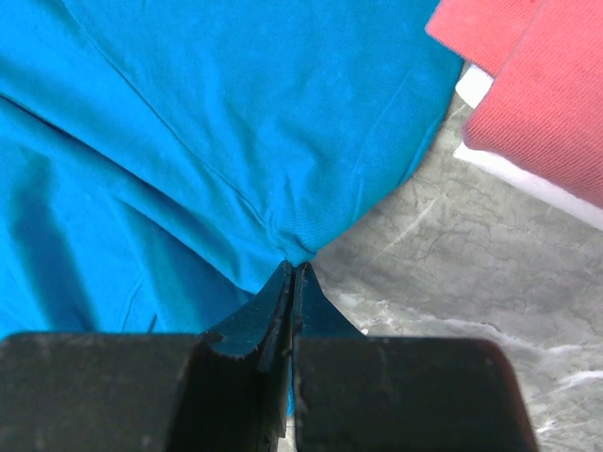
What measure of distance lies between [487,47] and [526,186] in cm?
4.7

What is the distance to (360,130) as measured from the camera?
0.462 ft

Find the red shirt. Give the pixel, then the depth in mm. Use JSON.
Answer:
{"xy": [546, 104], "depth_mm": 76}

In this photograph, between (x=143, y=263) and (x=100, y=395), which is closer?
(x=100, y=395)

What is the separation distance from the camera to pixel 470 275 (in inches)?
5.86

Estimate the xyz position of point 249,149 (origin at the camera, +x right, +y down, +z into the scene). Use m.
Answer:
(-0.025, -0.031, 0.156)

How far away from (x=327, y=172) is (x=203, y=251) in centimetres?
7.1

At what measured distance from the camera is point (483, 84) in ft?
0.36

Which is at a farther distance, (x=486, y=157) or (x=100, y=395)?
(x=486, y=157)

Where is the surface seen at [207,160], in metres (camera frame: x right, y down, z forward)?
(-0.045, -0.028, 0.164)

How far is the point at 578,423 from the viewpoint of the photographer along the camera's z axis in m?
0.16

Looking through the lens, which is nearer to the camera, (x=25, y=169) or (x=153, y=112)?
(x=153, y=112)

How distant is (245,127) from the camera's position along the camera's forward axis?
0.15m

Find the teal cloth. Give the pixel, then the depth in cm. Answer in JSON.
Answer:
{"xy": [236, 113], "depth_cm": 15.3}

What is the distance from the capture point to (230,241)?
17.4 cm

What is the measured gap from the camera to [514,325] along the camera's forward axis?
0.15 m

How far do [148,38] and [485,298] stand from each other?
0.576 ft

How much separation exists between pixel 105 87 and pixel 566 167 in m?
0.18

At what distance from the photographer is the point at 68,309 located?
0.738ft
